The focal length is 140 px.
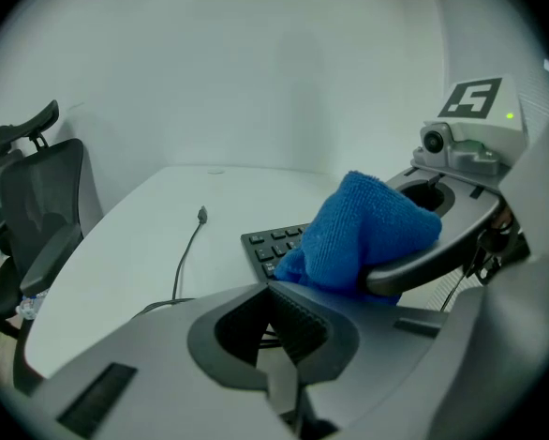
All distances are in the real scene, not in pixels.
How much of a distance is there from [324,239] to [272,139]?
543 mm

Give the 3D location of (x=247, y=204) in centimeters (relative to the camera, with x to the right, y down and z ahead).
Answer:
(-5.2, -3.1, 27.3)

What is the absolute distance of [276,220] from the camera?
236 millimetres

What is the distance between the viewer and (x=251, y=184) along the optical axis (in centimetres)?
37.0

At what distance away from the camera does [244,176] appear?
0.418 metres

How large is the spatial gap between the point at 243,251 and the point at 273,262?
0.163 ft

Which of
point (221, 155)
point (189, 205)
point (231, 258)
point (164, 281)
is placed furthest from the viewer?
point (221, 155)

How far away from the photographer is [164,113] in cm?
32.9

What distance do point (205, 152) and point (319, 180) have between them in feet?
1.445

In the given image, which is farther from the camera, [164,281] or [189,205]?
[189,205]

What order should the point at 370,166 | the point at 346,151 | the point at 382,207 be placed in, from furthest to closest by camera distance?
the point at 370,166 → the point at 346,151 → the point at 382,207

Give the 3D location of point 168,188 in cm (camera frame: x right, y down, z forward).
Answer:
(-25.7, -7.5, 28.8)

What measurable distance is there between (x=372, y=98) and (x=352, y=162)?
0.359 metres

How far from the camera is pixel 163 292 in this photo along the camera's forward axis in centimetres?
10.6

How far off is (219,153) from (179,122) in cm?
18.4

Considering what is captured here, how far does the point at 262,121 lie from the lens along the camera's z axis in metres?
0.452

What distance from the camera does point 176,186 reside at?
0.300 metres

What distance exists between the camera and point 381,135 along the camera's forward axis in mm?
612

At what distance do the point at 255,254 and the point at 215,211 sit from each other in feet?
0.429

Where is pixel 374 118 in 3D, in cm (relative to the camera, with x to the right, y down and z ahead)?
(52.7, -51.8, 55.0)

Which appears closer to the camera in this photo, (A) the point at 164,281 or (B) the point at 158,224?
(A) the point at 164,281

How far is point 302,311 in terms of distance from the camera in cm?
6.8

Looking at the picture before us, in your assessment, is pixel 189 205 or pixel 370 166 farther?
pixel 370 166
